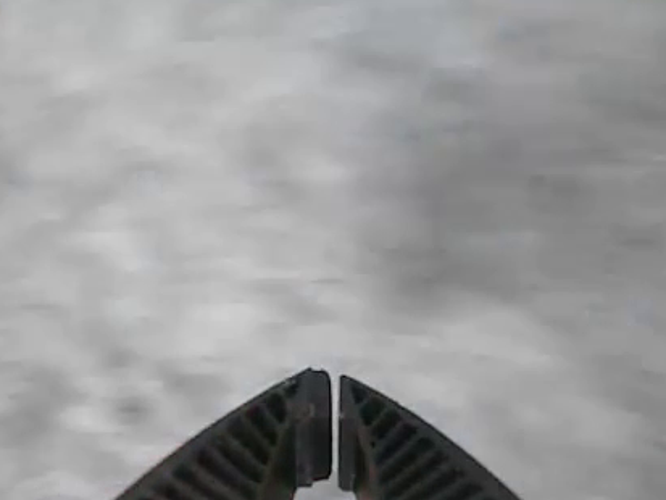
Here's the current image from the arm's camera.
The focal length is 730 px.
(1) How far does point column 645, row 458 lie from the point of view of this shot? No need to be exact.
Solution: About 15cm.
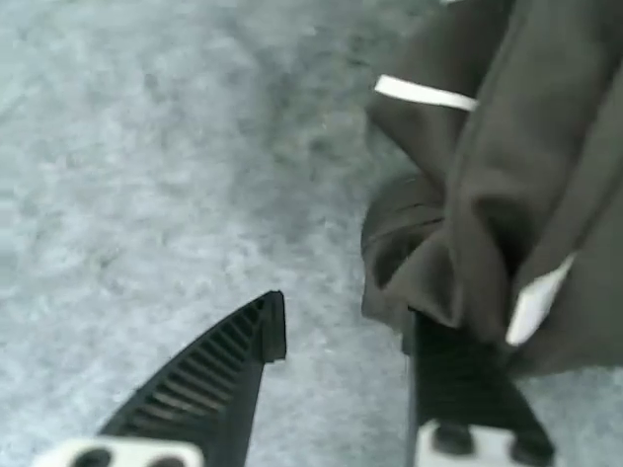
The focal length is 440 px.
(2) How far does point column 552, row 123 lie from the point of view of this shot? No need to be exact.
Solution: About 11cm.
